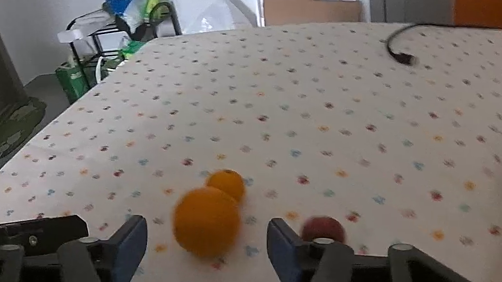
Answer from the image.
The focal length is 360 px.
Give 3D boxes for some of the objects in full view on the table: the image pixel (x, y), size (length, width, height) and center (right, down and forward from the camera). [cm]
orange fruit: [206, 220]; [3.4, 2.1, 3.8]; [-2.1, 4.8, 18.9] cm

